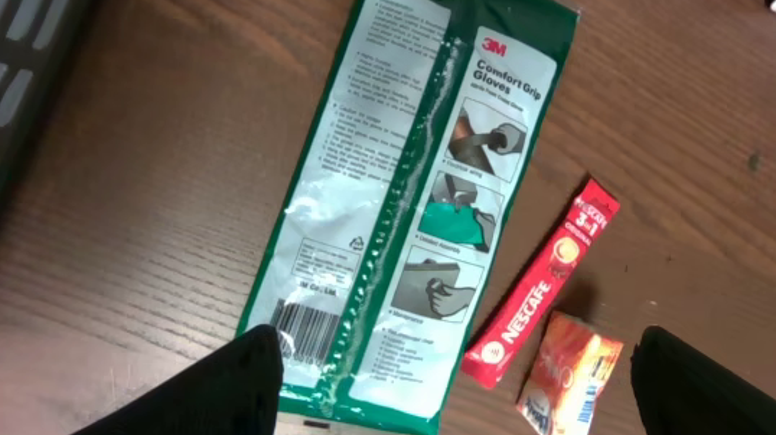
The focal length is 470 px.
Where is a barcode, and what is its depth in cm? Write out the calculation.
Position in the image: (307, 324)
Edge pixels: (271, 324), (330, 342)
Span in the image = √((330 − 271)² + (342 − 324)²) = 62 px
True span ≈ 3.5 cm
Depth = focal length × true span ÷ span in the image = 470 × 3.5 ÷ 62 = 26.5 cm
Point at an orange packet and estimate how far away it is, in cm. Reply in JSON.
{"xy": [576, 357], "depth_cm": 28.5}
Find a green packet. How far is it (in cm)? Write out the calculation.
Position in the image: (452, 55)
Edge pixels: (304, 154), (504, 223)
Span in the image = √((504 − 304)² + (223 − 154)²) = 212 px
True span ≈ 12.9 cm
Depth = focal length × true span ÷ span in the image = 470 × 12.9 ÷ 212 = 28.6 cm
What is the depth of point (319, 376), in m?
0.27
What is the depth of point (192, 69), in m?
0.26
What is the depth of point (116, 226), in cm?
25.2
